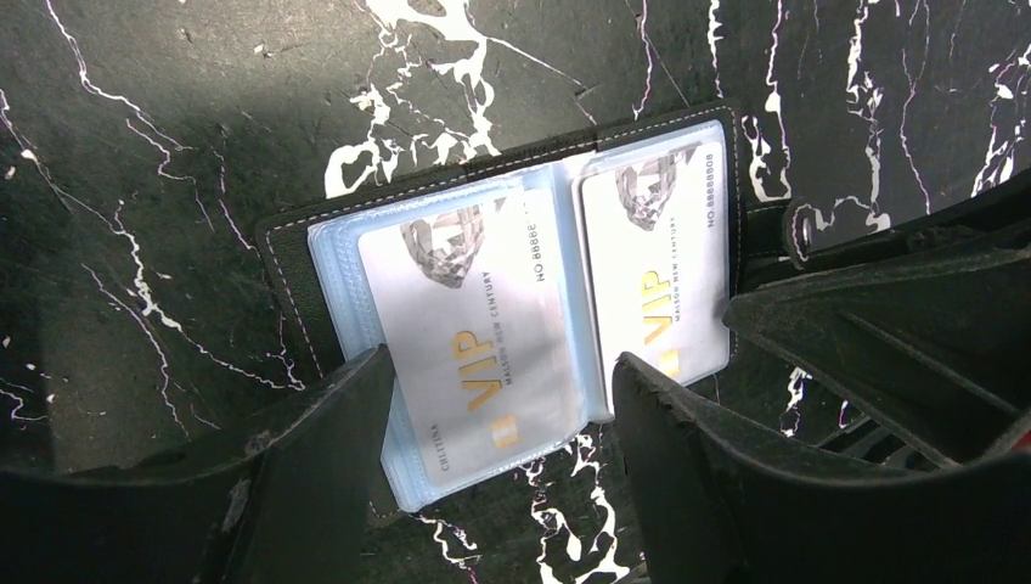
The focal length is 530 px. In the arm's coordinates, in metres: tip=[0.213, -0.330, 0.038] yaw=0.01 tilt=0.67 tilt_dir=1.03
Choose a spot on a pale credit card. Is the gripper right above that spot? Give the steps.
Pale credit card: pixel (463, 267)
Going straight down, the gripper lands at: (481, 342)
Error right in the picture ≈ -0.005 m
Error up in the picture ≈ 0.024 m
Picture right, in the arm's axes = (cos(yaw), sin(yaw)) = (cos(0.01), sin(0.01)) = (1.000, 0.010)
Picture up, in the arm's axes = (-sin(yaw), cos(yaw)) = (-0.010, 1.000)
Move = error right × picture right + error up × picture up = -0.005 × (1.000, 0.010) + 0.024 × (-0.010, 1.000) = (-0.005, 0.024) m
Goal = tip + move = (0.213, -0.330) + (-0.005, 0.024) = (0.208, -0.306) m
Distance to move = √((-0.005)² + 0.024²) = 0.025 m
Lined up (within 0.02 m)? 0.025 ≥ 0.02, so no
